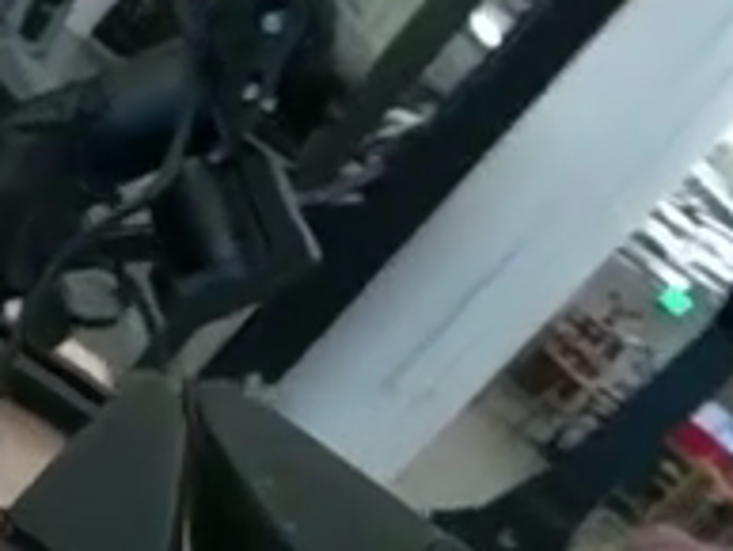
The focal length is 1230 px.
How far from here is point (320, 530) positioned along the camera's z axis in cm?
7.7

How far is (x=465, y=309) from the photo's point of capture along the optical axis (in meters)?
3.987

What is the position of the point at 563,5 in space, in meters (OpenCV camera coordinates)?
(0.112, -0.162, 0.775)

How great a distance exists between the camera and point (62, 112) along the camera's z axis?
0.556m

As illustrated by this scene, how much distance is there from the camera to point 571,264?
4013 millimetres

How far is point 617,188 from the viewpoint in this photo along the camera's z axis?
13.022 feet

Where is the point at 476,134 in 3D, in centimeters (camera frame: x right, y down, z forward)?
(6.3, -8.8, 79.6)

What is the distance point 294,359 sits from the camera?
2.711 feet

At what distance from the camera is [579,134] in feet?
13.045

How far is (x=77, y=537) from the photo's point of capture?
72mm

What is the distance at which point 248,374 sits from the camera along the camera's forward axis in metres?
0.828
